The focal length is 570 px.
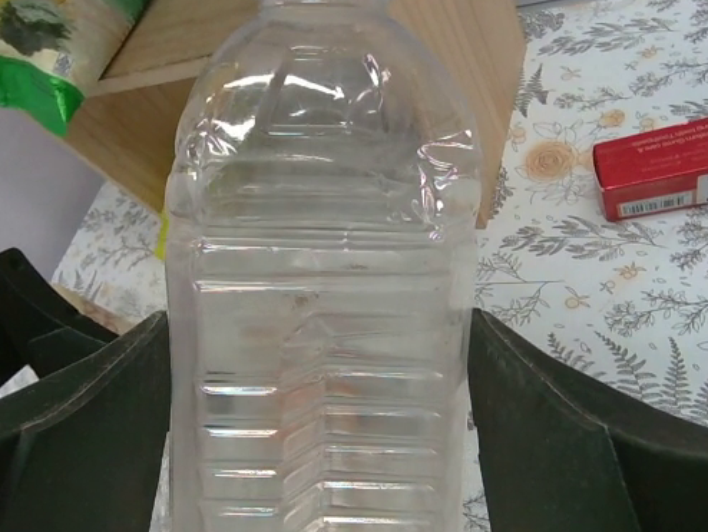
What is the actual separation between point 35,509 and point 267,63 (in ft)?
0.322

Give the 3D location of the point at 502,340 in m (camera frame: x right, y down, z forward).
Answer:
(0.031, 0.016, 0.120)

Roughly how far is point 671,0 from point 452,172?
47.4 cm

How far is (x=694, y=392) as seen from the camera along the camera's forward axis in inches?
13.42

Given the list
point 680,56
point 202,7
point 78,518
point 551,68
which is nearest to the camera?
point 78,518

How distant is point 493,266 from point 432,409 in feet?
1.045

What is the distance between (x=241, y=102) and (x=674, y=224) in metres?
0.363

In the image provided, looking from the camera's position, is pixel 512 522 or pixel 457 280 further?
pixel 457 280

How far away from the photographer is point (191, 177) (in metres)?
0.126

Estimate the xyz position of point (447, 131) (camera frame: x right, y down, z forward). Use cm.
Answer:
(2.2, -3.1, 13.1)

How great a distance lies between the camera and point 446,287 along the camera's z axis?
133 mm

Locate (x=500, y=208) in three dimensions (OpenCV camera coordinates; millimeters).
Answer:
(119, -47, 461)

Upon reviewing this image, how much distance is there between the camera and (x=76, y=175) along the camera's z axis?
2.550ft

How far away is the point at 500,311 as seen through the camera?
0.419m

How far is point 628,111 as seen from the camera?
45.0cm

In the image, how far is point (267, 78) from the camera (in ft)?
0.413

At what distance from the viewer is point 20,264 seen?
0.241 m

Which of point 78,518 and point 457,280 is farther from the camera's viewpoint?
point 457,280

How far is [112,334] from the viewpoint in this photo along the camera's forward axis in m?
0.249

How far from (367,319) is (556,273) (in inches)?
12.49

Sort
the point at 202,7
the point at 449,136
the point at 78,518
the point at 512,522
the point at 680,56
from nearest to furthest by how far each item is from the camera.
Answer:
the point at 78,518
the point at 512,522
the point at 449,136
the point at 202,7
the point at 680,56

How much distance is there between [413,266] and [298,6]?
0.218ft
